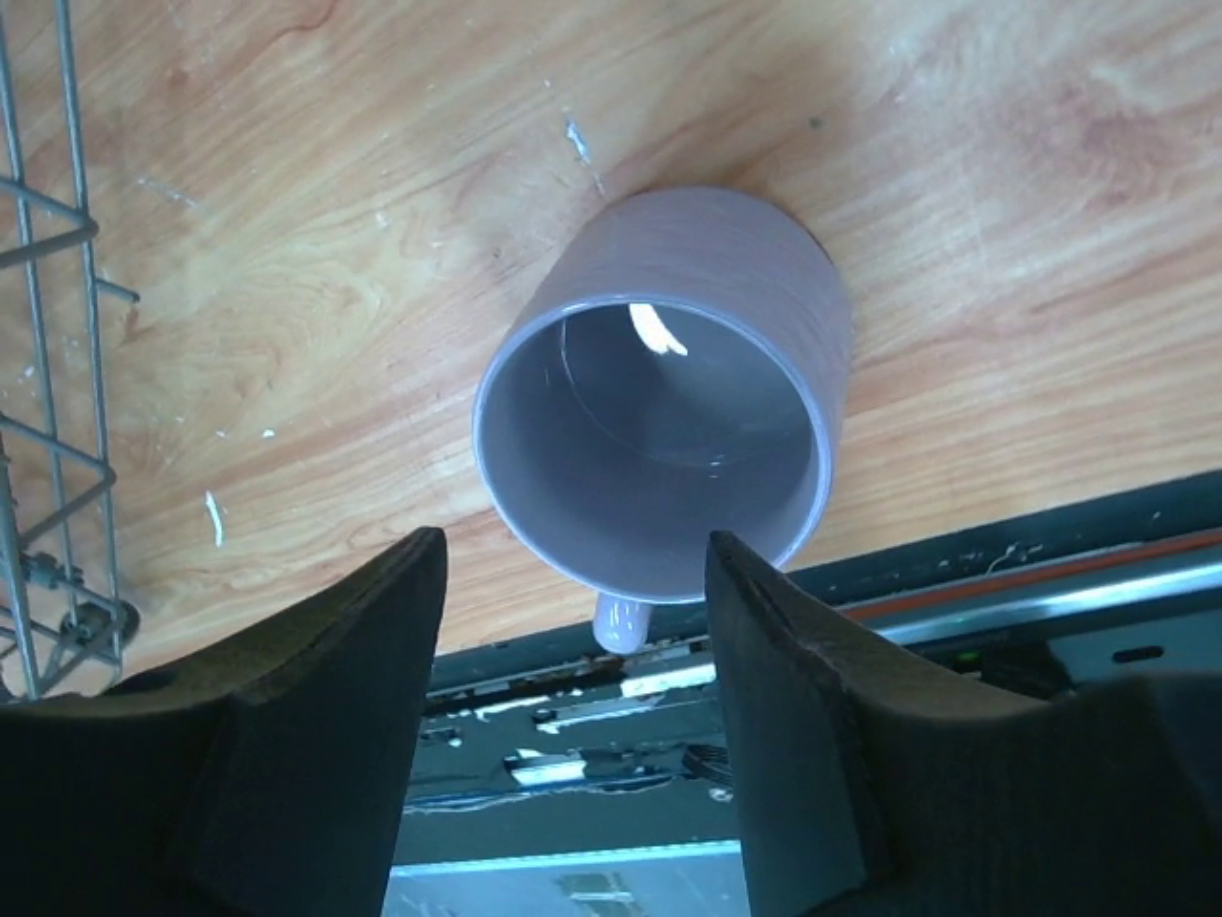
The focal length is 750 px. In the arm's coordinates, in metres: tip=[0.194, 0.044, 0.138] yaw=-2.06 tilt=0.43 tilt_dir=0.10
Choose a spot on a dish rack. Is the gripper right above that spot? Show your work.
Dish rack: pixel (41, 574)
Where the gripper would land: (676, 339)
Gap right in the picture ≈ -0.297 m
Gap up in the picture ≈ -0.136 m
Picture right, in the arm's axes = (cos(yaw), sin(yaw)) = (cos(-2.06), sin(-2.06)) = (-0.470, -0.883)
Picture up, in the arm's axes = (-sin(yaw), cos(yaw)) = (0.883, -0.470)
Move = gap right × picture right + gap up × picture up = -0.297 × (-0.470, -0.883) + (-0.136) × (0.883, -0.470) = (0.020, 0.326) m
Goal = tip + move = (0.194, 0.044) + (0.020, 0.326) = (0.214, 0.370) m
Length of the move = √(0.020² + 0.326²) = 0.327 m
Lined up (within 0.02 m)? 0.327 ≥ 0.02, so no
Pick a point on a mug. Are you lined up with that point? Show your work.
Mug: pixel (659, 400)
Where the gripper would land: (676, 339)
Gap right in the picture ≈ -0.006 m
Gap up in the picture ≈ -0.023 m
Picture right, in the arm's axes = (cos(yaw), sin(yaw)) = (cos(-2.06), sin(-2.06)) = (-0.470, -0.883)
Picture up, in the arm's axes = (-sin(yaw), cos(yaw)) = (0.883, -0.470)
Move = gap right × picture right + gap up × picture up = -0.006 × (-0.470, -0.883) + (-0.023) × (0.883, -0.470) = (-0.017, 0.016) m
Goal = tip + move = (0.194, 0.044) + (-0.017, 0.016) = (0.177, 0.060) m
Length of the move = √((-0.017)² + 0.016²) = 0.023 m
Lined up (within 0.02 m)? 0.023 ≥ 0.02, so no
